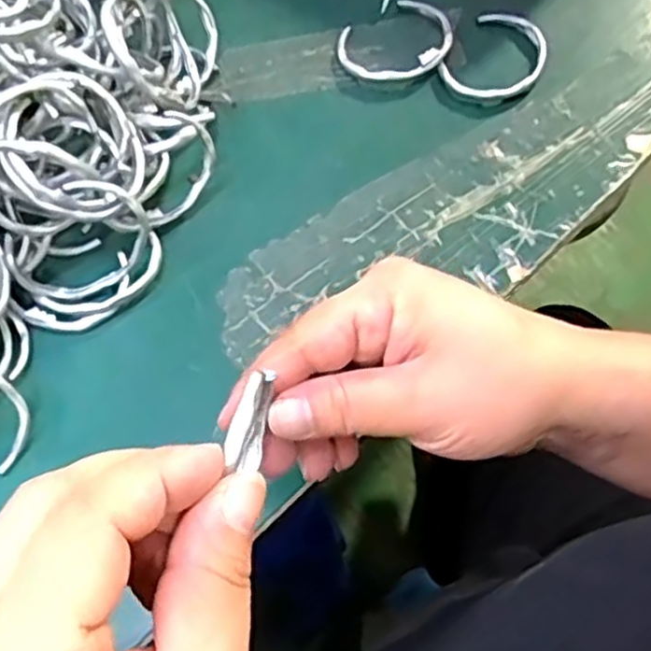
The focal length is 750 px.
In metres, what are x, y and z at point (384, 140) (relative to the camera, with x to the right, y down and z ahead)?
(0.032, -0.101, 0.407)

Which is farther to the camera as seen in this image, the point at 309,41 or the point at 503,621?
the point at 309,41

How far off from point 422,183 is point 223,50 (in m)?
0.143

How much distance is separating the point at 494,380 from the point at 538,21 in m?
0.292

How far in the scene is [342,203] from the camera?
393 millimetres

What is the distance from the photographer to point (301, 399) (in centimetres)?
25.1

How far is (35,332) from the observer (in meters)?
0.360

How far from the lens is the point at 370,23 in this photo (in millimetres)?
441

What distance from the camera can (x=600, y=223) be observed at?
1194 mm

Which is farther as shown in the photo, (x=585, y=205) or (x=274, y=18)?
(x=274, y=18)

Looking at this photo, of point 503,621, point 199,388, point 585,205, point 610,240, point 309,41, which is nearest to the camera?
point 503,621

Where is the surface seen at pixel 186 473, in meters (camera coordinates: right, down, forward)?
(-0.032, 0.034, 0.174)

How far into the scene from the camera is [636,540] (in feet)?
0.754

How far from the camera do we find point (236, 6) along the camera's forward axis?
0.441 meters

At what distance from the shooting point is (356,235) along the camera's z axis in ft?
1.262

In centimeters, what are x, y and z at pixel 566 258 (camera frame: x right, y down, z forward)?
(38.2, -10.7, 118.3)

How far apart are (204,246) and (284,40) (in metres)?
0.144

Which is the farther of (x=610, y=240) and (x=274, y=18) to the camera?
(x=610, y=240)

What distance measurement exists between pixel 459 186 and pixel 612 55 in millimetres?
129

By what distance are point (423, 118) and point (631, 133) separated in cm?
11.5

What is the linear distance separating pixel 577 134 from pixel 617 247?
845 mm

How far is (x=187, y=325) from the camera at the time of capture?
1.197ft

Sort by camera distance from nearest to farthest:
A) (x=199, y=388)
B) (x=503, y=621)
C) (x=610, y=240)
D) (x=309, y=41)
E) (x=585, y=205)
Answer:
(x=503, y=621) < (x=199, y=388) < (x=585, y=205) < (x=309, y=41) < (x=610, y=240)
